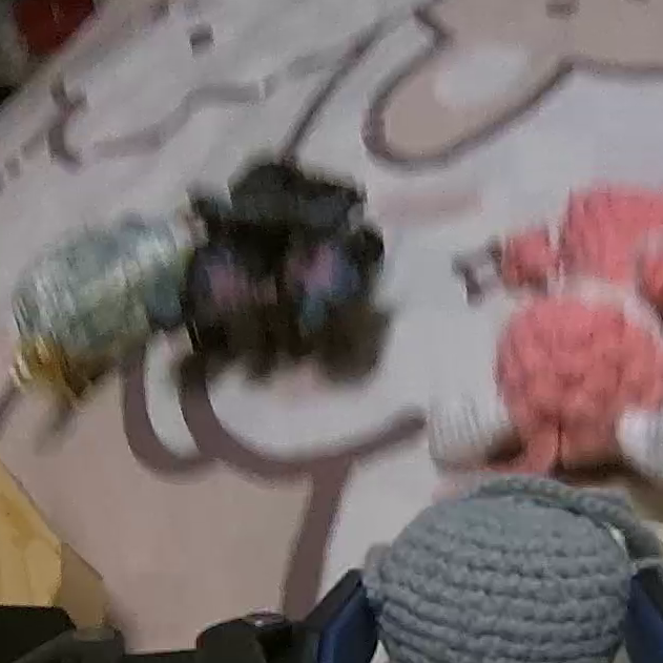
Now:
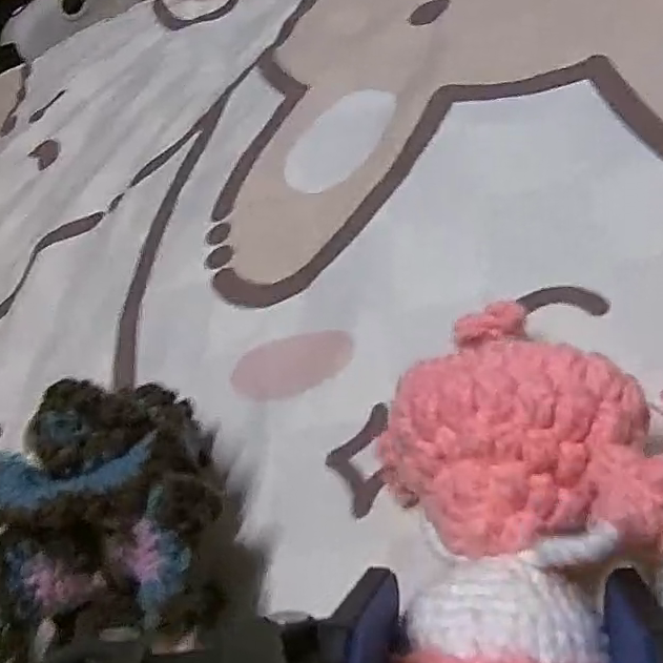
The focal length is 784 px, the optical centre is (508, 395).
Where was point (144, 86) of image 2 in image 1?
[301, 7]
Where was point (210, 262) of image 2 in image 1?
[364, 133]
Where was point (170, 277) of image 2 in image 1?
[325, 138]
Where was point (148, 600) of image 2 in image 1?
[314, 304]
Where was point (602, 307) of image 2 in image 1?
out of view
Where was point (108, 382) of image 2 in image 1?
hidden
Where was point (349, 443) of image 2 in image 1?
[471, 258]
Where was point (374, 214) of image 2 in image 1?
[506, 127]
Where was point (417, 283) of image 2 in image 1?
[535, 173]
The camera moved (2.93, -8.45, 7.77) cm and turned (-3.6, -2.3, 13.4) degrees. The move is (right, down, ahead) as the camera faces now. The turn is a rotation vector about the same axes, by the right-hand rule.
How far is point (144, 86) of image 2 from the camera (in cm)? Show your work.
Match in image 1: (301, 7)
Lens distortion: too large to triangulate
Depth ~ 42.9 cm
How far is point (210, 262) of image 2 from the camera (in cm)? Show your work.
Match in image 1: (364, 133)
Lens distortion: too large to triangulate
Depth ~ 29.7 cm
